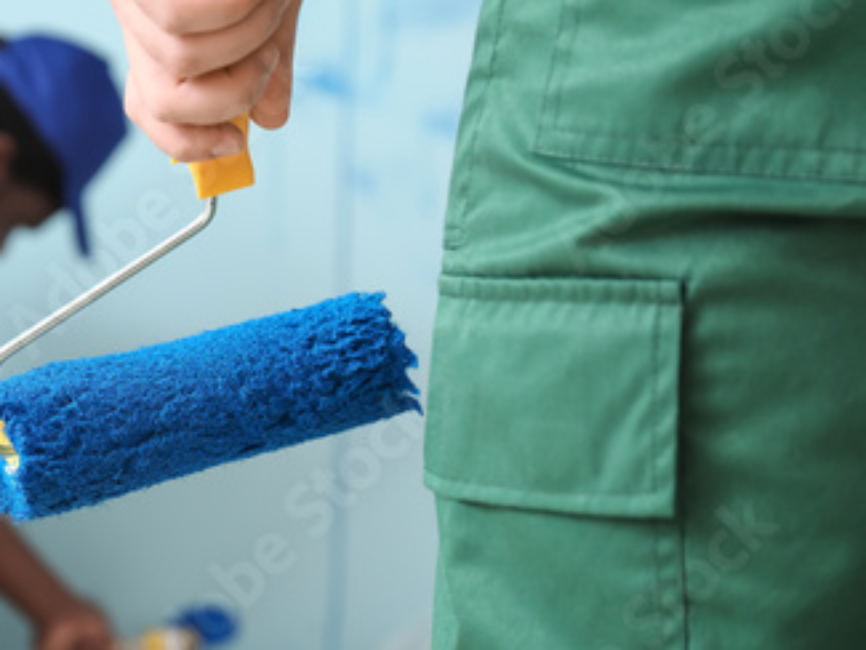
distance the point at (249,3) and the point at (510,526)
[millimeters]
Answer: 244 mm
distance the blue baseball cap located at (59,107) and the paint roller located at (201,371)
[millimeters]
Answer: 1036 mm
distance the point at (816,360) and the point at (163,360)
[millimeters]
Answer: 305 mm
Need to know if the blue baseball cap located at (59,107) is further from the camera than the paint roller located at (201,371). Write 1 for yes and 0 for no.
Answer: 1
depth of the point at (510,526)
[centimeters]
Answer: 84.6 cm
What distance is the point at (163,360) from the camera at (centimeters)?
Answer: 97.4 cm
